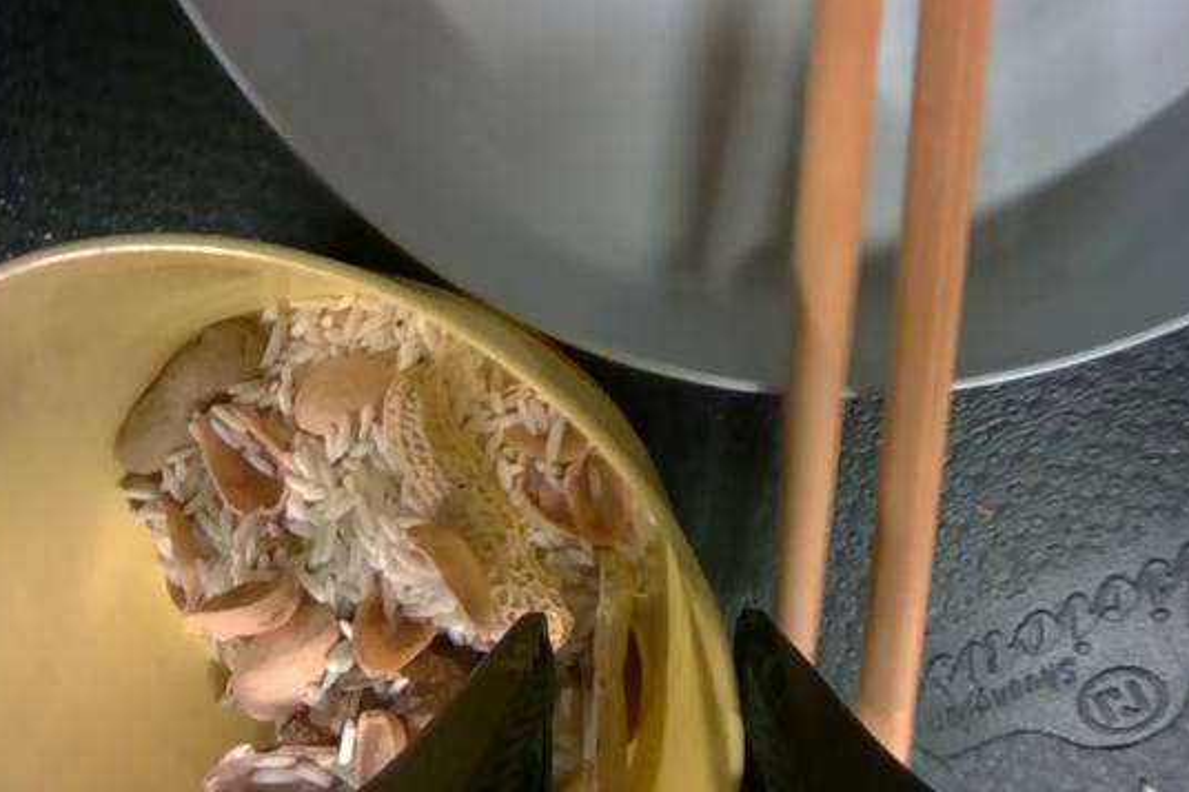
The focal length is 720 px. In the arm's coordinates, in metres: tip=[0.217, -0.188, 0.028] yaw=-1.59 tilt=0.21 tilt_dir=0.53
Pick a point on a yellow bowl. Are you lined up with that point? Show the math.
Yellow bowl: pixel (78, 702)
Going straight down, the gripper lands at: (656, 574)
Offset right in the image ≈ -0.093 m
Offset up in the image ≈ -0.022 m
Image right, in the arm's axes = (cos(yaw), sin(yaw)) = (cos(-1.59), sin(-1.59)) = (-0.019, -1.000)
Image up, in the arm's axes = (-sin(yaw), cos(yaw)) = (1.000, -0.019)
Move = offset right × image right + offset up × image up = -0.093 × (-0.019, -1.000) + (-0.022) × (1.000, -0.019) = (-0.020, 0.093) m
Target = tip + move = (0.217, -0.188) + (-0.020, 0.093) = (0.197, -0.095) m
Distance to move = √((-0.020)² + 0.093²) = 0.095 m
Lined up (within 0.02 m)? 0.095 ≥ 0.02, so no
